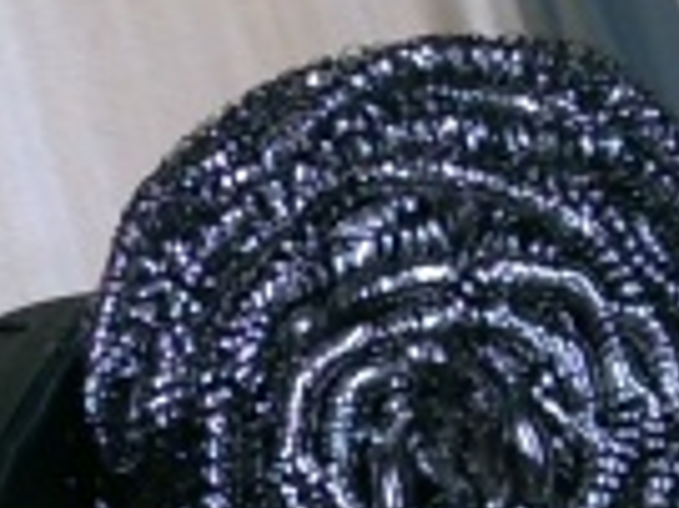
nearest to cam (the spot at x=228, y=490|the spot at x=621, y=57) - The spot at x=228, y=490.
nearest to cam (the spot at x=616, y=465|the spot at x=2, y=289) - The spot at x=616, y=465.
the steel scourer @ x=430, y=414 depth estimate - 6.6 cm.
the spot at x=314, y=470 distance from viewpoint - 6.7 cm.
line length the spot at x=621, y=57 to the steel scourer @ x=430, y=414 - 13.9 cm.
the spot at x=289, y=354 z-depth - 6.9 cm.
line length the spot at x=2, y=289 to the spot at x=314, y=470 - 14.0 cm.
